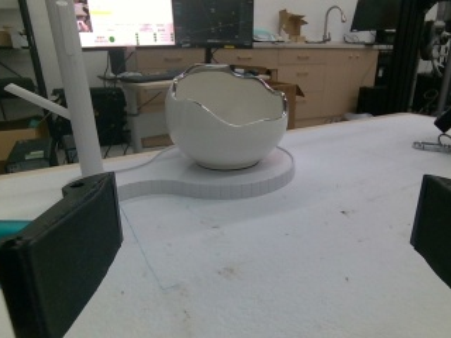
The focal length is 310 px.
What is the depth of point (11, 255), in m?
0.051
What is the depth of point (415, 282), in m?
0.191
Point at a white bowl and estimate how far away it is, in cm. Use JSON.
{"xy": [226, 110], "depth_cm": 37.9}
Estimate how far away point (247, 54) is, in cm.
263.5
